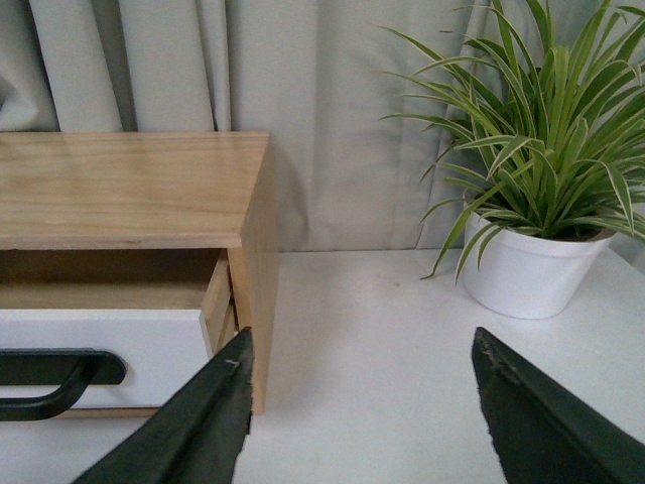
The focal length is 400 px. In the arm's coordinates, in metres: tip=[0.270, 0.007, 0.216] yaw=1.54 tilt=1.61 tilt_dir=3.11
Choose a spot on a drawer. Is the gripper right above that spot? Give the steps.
Drawer: pixel (102, 344)
Going straight down, the gripper lands: below the picture
Error right in the picture: about -0.142 m
Error up in the picture: about 0.107 m
Picture right, in the arm's axes = (cos(yaw), sin(yaw)) = (cos(1.54), sin(1.54)) = (0.031, 1.000)
Picture up, in the arm's axes = (-sin(yaw), cos(yaw)) = (-1.000, 0.031)
Move = error right * picture right + error up * picture up = -0.142 * (0.031, 1.000) + 0.107 * (-1.000, 0.031) = (-0.111, -0.139) m
Goal = tip + move = (0.270, 0.007) + (-0.111, -0.139) = (0.159, -0.132) m
Length of the move = sqrt((-0.111)^2 + (-0.139)^2) = 0.178 m
Lined up (within 0.02 m)? 0.178 >= 0.02, so no
